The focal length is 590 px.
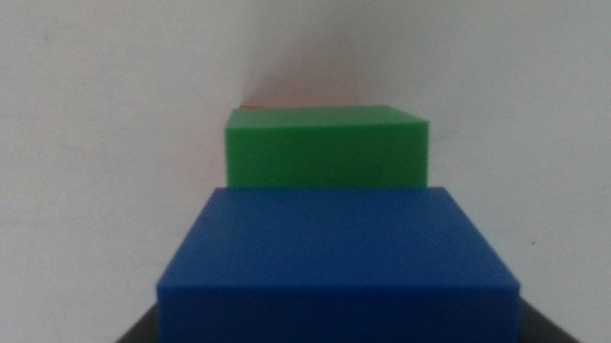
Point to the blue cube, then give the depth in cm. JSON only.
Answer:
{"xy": [338, 287], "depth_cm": 9.9}

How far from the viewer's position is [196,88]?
238mm

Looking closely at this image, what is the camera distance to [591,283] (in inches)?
10.40

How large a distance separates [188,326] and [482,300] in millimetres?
49

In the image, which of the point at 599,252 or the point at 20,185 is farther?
the point at 599,252

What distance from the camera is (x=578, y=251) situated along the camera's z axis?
0.262m

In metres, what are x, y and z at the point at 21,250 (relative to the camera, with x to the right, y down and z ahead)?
(-0.114, 0.032, 0.244)

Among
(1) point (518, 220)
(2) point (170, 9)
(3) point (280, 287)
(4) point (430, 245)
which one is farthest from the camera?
(1) point (518, 220)

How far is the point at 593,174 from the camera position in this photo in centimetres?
25.7

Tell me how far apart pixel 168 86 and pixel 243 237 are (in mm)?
130

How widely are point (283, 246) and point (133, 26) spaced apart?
0.486ft

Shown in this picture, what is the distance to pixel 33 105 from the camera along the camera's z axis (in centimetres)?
23.5

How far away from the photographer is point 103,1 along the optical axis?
9.08 inches

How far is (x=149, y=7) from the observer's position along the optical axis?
232 mm

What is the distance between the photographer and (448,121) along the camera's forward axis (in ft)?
0.818

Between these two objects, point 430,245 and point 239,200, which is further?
point 239,200

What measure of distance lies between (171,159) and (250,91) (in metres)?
0.042

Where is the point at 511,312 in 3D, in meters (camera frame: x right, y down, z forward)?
(0.034, 0.023, 0.098)
